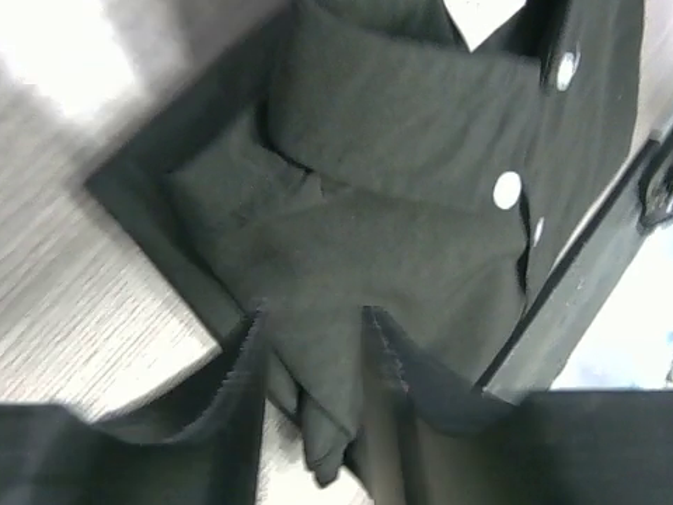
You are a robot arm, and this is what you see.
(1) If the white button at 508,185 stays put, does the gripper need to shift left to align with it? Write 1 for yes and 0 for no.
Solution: 0
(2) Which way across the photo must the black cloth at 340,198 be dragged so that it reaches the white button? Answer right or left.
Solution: right
